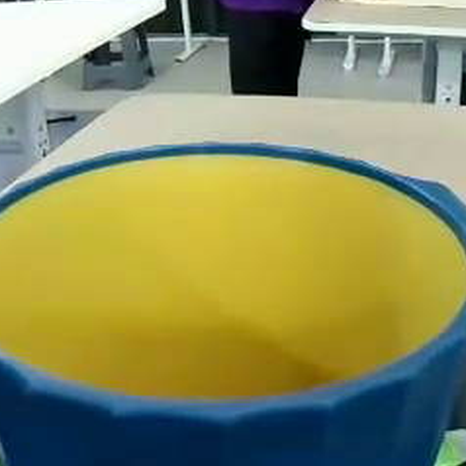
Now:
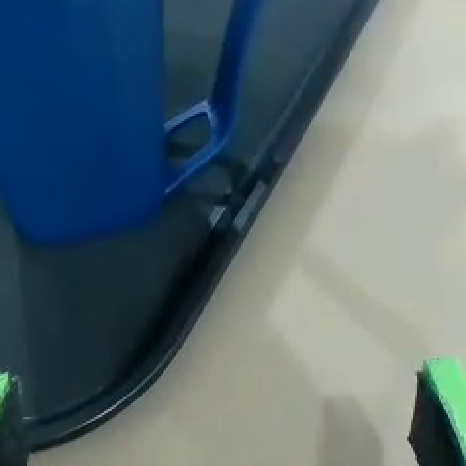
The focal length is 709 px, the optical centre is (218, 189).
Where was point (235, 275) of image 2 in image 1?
out of view
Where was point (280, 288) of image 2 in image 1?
out of view
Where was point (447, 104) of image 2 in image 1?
out of view
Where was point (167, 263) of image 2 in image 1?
out of view
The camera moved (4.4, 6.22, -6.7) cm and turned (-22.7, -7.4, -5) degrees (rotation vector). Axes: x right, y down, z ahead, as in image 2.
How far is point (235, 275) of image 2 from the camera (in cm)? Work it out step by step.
Match in image 1: out of view, so can't triangulate
Estimated depth ≈ 21.5 cm
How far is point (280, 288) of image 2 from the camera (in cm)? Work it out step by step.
Match in image 1: out of view, so can't triangulate
Estimated depth ≈ 21.0 cm
